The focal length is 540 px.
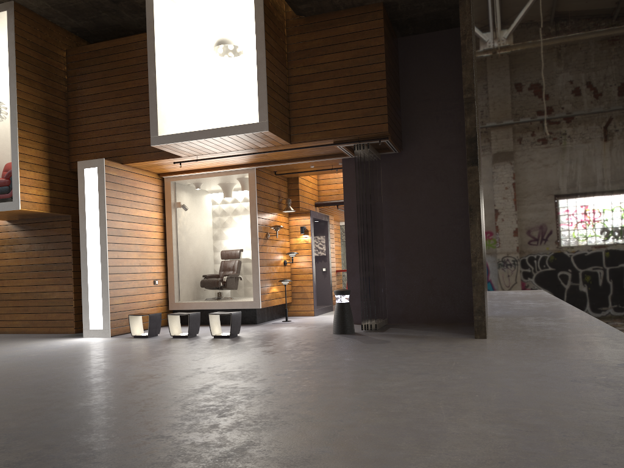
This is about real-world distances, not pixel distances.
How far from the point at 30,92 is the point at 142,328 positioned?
4.53 metres

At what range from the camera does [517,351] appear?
608 cm

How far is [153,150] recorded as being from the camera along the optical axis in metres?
9.55

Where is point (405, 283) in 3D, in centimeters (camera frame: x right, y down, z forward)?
(166, 40, 955)

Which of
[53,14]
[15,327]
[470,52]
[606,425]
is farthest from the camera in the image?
[15,327]

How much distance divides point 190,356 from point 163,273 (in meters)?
4.47

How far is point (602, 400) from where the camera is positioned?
152 inches

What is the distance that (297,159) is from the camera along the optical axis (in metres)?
9.87

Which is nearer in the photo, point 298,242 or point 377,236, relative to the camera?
point 377,236

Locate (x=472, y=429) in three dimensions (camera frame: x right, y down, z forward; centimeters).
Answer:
(98, 103, 331)

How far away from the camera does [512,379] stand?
15.3ft

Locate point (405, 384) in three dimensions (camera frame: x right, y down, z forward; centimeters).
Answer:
(80, 106, 462)

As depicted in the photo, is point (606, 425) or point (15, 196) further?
point (15, 196)

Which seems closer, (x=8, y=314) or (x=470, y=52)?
(x=470, y=52)

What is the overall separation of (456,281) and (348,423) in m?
6.19

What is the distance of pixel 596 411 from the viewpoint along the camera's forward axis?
358 cm

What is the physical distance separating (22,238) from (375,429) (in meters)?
9.43

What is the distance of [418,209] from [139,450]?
7.23 meters

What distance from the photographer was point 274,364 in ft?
19.4

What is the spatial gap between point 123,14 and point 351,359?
7673 mm

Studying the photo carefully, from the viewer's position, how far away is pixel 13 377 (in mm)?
5754

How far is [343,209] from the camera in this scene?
44.9 ft

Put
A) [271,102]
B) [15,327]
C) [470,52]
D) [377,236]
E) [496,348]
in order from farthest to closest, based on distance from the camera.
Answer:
[15,327], [377,236], [271,102], [470,52], [496,348]
